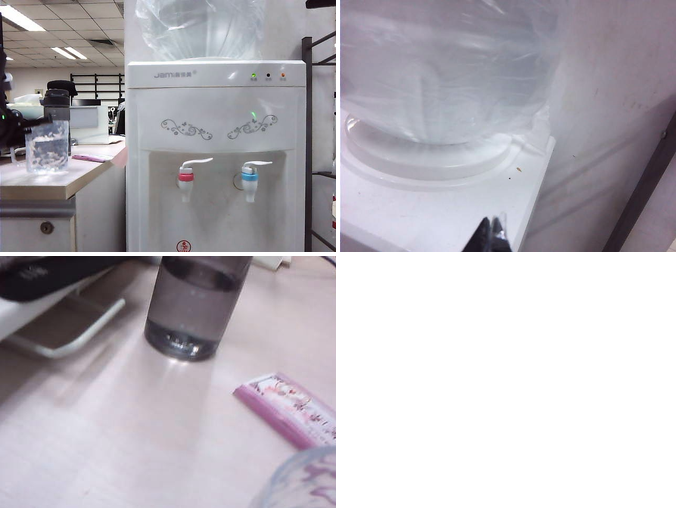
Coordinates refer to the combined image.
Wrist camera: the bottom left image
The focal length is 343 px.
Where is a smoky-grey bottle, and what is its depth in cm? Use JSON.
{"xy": [199, 288], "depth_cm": 26.3}
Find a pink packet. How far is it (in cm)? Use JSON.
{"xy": [297, 410], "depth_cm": 26.6}
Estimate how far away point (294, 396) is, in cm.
28.0
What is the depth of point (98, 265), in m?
0.263
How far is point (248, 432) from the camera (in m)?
0.252
